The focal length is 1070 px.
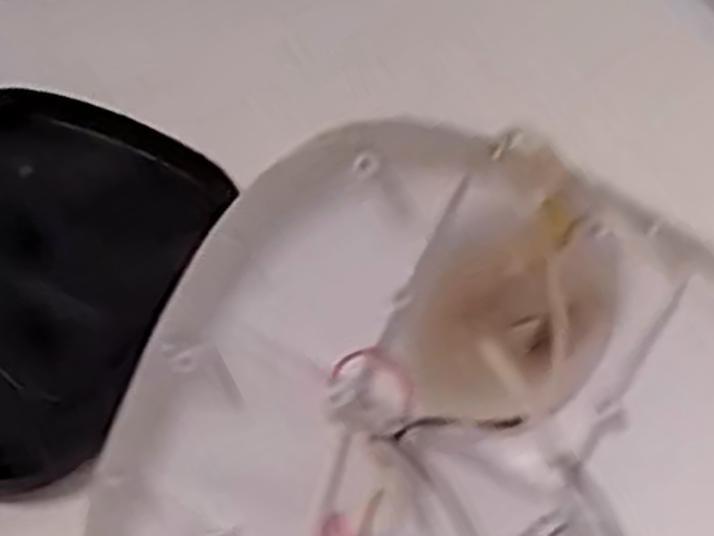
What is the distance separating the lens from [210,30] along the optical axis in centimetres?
67.7

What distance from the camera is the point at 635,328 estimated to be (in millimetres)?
335

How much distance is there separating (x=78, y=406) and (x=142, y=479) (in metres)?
0.09

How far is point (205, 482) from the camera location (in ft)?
1.15

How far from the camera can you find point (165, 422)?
344 millimetres

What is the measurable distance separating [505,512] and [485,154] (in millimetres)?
112

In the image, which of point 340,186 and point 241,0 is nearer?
point 340,186

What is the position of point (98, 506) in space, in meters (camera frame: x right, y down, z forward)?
(-0.087, 0.080, 0.353)

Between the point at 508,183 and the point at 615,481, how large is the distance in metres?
0.10

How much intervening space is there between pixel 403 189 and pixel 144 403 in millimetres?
108

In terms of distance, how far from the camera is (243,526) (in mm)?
353

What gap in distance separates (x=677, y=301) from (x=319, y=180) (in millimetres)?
112

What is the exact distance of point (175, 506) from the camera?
354mm

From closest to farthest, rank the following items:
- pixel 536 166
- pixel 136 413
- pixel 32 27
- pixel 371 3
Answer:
1. pixel 536 166
2. pixel 136 413
3. pixel 32 27
4. pixel 371 3

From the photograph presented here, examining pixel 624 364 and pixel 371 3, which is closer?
pixel 624 364

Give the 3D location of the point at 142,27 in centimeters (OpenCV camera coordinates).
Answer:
(-13.4, -15.1, 66.1)

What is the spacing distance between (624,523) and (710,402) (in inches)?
1.75

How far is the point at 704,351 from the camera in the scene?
12.80 inches

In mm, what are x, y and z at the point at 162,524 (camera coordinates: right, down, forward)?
(-65, 86, 355)

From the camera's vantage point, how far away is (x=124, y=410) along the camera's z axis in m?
0.34

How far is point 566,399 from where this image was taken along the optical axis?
349 mm

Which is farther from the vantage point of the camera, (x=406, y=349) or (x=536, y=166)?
(x=406, y=349)

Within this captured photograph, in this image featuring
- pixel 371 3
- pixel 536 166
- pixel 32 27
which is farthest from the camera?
pixel 371 3
